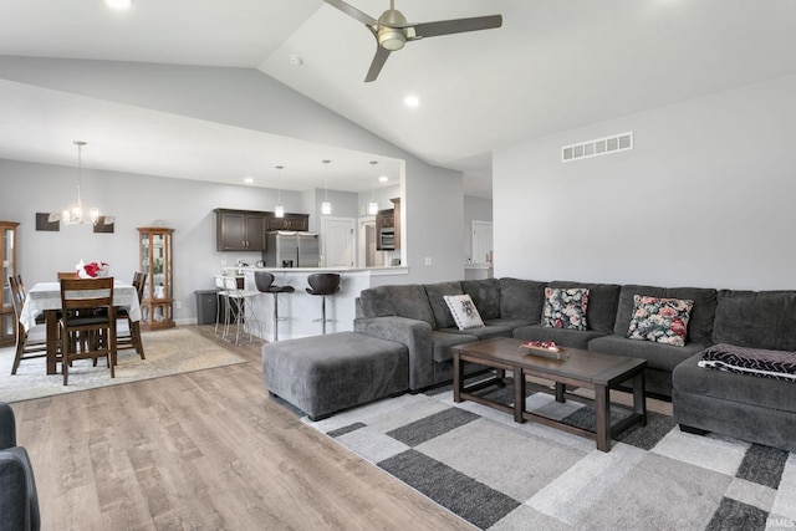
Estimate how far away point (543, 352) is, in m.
2.891
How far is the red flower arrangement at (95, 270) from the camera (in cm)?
471.5
